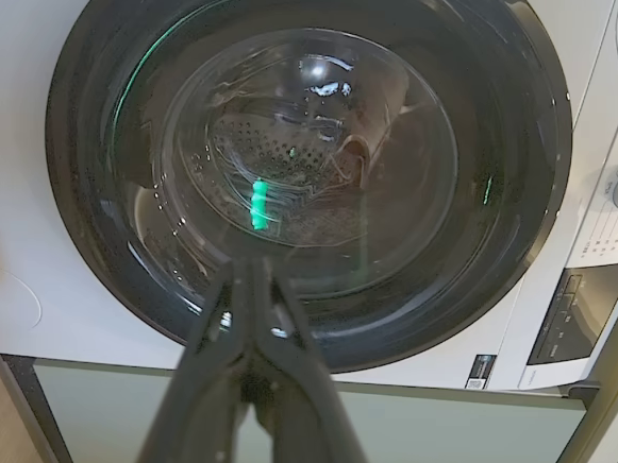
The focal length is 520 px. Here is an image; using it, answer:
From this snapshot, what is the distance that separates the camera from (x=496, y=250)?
1.724 feet

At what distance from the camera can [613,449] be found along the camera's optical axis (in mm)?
723

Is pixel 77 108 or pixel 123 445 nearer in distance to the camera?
pixel 77 108

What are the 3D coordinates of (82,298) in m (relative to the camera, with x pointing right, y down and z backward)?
(-0.277, 0.083, -0.623)

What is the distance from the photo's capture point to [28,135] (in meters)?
0.494

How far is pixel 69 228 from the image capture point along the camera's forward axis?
0.511 meters

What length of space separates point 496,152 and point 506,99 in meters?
0.054

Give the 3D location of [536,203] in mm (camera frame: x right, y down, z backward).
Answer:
(203, -26, -484)

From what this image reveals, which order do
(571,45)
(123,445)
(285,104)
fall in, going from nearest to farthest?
(571,45) < (285,104) < (123,445)

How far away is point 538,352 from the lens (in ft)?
2.086

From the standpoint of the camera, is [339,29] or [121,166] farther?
[121,166]

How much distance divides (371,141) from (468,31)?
0.445ft

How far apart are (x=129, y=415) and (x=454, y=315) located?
52.1 cm

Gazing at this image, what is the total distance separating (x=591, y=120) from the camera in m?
0.461

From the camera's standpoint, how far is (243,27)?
42.8 cm

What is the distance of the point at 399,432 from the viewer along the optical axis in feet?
2.514

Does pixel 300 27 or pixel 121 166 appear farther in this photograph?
pixel 121 166

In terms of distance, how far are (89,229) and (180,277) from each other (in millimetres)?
107

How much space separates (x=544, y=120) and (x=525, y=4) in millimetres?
97

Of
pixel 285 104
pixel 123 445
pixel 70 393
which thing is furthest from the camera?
pixel 123 445

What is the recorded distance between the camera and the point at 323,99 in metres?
0.478

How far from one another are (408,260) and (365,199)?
84 millimetres

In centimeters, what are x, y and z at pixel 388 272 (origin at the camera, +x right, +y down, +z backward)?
(8.4, 4.4, -57.3)
